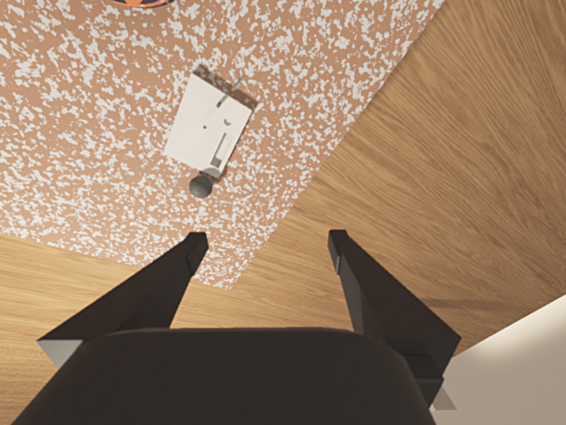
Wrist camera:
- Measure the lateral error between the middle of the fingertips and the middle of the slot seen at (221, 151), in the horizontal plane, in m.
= 0.08
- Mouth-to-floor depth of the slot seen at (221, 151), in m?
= 0.01
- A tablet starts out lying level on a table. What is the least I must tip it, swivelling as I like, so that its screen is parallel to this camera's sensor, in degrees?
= 35
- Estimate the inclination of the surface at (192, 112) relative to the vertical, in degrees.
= 90
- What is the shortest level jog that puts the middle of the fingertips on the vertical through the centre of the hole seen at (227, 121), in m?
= 0.04
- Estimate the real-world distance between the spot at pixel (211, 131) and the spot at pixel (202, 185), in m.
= 0.10
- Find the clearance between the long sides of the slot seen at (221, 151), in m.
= 0.02
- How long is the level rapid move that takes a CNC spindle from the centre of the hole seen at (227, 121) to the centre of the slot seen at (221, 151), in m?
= 0.05
